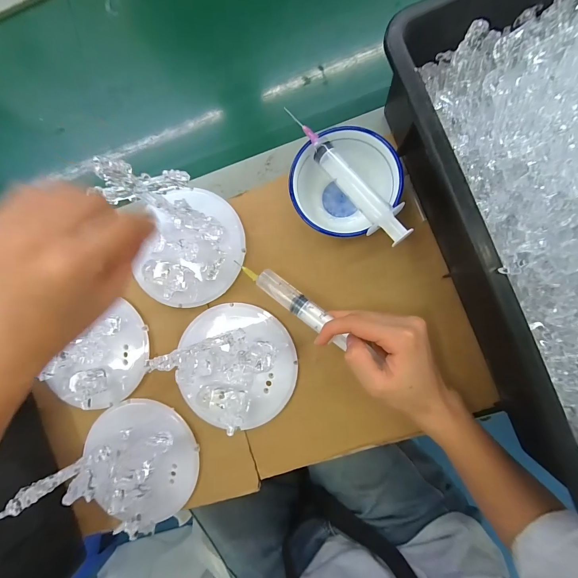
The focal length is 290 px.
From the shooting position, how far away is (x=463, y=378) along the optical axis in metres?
0.29

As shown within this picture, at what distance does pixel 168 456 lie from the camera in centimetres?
31.5

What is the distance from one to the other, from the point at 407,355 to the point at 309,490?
36.1cm

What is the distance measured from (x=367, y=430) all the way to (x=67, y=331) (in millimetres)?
284

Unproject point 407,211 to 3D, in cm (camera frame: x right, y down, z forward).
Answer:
(12.6, -8.3, 31.0)

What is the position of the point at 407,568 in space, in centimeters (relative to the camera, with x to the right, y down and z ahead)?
(13.5, 31.8, 33.2)

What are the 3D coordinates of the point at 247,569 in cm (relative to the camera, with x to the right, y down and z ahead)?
(-5.7, 39.1, 40.5)

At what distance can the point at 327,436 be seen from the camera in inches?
12.25

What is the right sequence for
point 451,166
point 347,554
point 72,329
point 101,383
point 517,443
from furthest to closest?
point 347,554, point 101,383, point 517,443, point 451,166, point 72,329

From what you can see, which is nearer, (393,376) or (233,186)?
(393,376)

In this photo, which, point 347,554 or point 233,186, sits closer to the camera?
point 233,186

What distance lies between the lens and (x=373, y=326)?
234mm

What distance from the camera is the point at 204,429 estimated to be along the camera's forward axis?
1.046 ft

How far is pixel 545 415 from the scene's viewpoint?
20.5cm

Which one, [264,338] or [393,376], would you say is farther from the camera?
[264,338]

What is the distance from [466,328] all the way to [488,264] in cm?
10.5

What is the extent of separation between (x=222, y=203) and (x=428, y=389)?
271mm

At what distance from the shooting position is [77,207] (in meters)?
0.15

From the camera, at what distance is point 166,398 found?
32.2 centimetres

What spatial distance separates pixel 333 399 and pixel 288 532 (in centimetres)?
24.7

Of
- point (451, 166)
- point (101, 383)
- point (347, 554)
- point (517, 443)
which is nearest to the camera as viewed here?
point (451, 166)

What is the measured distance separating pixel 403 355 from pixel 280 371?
13.3 cm

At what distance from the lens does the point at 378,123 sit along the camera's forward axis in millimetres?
320
